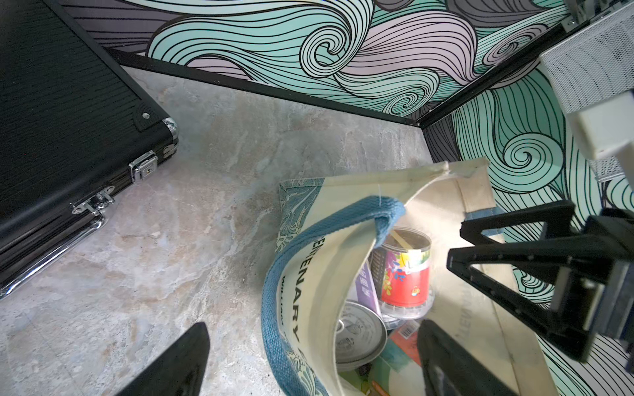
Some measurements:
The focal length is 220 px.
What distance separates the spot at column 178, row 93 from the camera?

Roughly 31.4 cm.

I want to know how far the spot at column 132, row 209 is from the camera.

Roughly 24.7 cm.

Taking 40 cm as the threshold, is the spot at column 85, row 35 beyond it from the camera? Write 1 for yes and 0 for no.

0

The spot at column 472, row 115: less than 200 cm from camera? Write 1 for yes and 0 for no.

1

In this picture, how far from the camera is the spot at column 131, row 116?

The depth is 21.9 cm.

